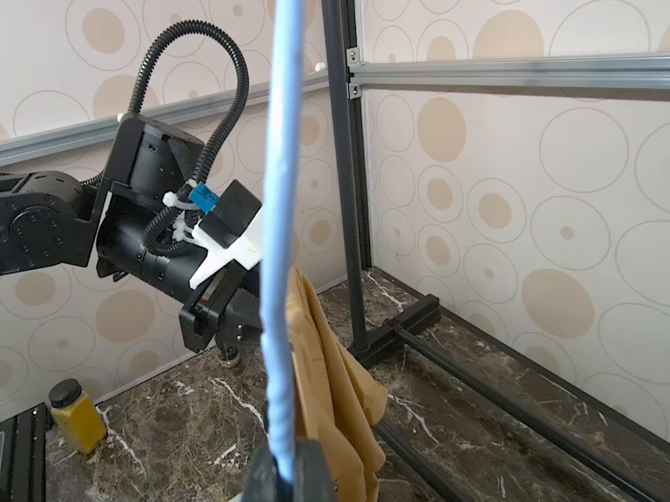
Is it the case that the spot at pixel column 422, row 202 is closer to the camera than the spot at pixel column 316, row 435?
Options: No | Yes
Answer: No
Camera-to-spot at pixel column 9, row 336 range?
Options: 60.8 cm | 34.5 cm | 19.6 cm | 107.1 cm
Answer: 60.8 cm
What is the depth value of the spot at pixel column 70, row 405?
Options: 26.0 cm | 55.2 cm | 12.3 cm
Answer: 55.2 cm
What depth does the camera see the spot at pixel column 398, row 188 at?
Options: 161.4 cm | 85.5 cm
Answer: 85.5 cm
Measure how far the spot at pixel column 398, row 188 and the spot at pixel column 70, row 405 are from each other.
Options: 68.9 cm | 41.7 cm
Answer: 68.9 cm
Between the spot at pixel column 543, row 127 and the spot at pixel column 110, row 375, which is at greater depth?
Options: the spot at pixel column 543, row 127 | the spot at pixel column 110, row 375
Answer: the spot at pixel column 110, row 375
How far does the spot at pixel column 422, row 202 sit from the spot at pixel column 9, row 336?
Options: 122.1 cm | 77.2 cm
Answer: 77.2 cm
